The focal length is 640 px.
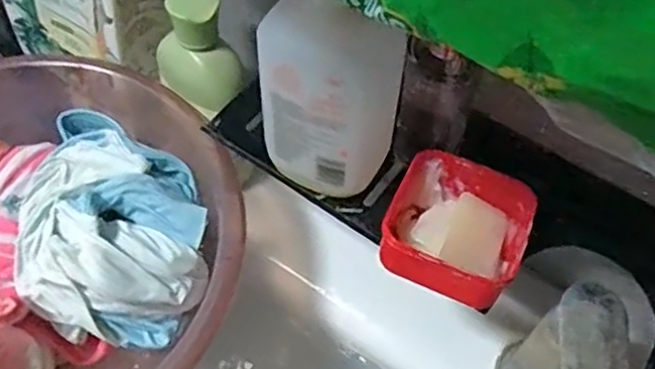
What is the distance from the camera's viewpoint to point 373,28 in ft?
1.16

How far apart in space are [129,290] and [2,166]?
0.633 feet

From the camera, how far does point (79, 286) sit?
1.534ft

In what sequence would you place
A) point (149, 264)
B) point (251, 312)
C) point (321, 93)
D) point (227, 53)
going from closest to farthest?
point (321, 93) < point (149, 264) < point (227, 53) < point (251, 312)

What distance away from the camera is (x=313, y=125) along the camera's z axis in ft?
1.34

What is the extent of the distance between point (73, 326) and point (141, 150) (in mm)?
148

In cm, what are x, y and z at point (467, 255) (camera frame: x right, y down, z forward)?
(8.7, 4.4, 39.8)

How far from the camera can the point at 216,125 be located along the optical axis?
0.50m

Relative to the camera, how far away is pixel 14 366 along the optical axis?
45.3cm

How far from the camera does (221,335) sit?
1.929ft

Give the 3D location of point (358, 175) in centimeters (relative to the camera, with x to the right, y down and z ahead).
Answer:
(2.1, -0.6, 44.0)

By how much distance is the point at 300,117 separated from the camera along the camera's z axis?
408mm

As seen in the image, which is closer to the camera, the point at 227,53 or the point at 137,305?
the point at 137,305

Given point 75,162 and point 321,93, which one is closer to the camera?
point 321,93

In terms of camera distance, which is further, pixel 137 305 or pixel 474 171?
pixel 137 305

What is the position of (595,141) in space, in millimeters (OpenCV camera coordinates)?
(94, -15, 225)

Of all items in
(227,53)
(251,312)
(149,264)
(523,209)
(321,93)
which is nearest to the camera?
(321,93)

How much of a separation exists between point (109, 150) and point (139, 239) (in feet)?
0.30

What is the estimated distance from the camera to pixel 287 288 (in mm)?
597

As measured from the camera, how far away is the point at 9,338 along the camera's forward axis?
0.44 meters

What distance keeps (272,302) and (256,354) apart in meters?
0.05

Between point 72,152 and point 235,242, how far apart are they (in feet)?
0.53

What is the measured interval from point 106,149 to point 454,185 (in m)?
0.28
